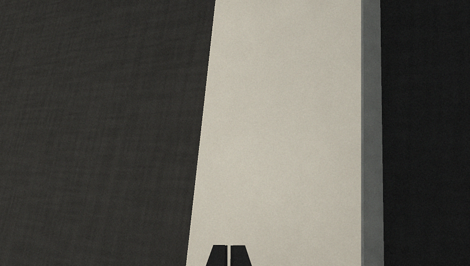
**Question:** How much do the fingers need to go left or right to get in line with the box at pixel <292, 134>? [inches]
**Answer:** 1.1 inches to the right

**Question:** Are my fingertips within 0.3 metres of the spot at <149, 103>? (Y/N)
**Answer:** Y

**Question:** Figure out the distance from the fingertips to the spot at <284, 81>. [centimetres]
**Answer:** 9.0 centimetres

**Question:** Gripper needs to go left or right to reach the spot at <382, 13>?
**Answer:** right

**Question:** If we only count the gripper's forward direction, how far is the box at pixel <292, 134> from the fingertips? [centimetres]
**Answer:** 6.1 centimetres

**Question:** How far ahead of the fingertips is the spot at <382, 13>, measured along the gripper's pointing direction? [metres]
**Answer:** 0.138 metres

